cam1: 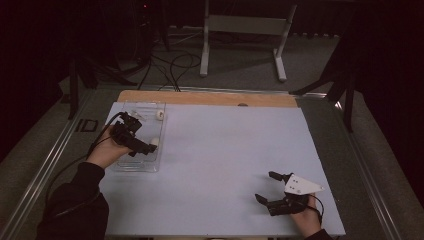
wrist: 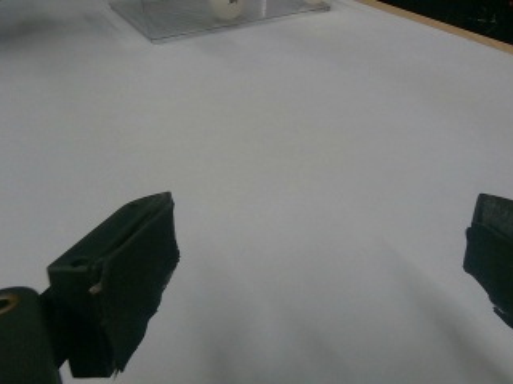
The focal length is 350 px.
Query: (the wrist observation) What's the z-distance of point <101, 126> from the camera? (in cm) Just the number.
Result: 25.7
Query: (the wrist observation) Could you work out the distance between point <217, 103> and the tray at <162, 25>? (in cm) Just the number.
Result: 19.6
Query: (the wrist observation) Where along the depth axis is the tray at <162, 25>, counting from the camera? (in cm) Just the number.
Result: 41.1
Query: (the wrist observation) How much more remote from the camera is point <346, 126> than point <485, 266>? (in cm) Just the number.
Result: 17.3
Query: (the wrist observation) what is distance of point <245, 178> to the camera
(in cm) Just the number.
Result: 21.1
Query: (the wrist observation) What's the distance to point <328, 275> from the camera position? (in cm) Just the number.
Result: 15.9
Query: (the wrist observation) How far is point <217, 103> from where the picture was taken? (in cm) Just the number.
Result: 27.9
